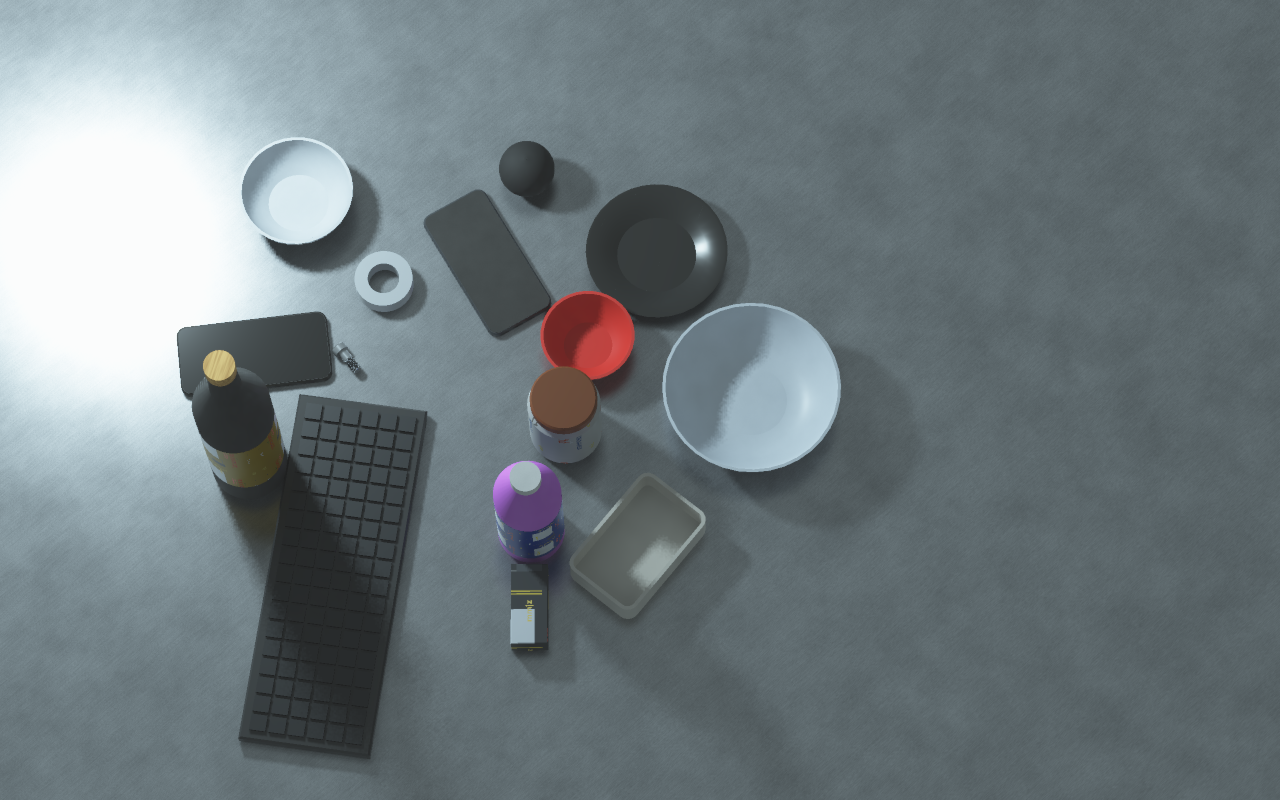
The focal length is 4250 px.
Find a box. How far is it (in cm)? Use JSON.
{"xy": [529, 607], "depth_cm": 417.3}
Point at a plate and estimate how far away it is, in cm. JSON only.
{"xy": [656, 250], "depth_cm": 431.5}
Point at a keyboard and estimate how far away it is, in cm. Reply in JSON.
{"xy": [333, 577], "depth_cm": 419.8}
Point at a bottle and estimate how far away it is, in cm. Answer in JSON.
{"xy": [238, 428], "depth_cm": 405.0}
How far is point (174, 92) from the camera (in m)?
4.378
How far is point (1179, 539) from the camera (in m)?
4.218
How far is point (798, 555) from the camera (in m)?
4.216
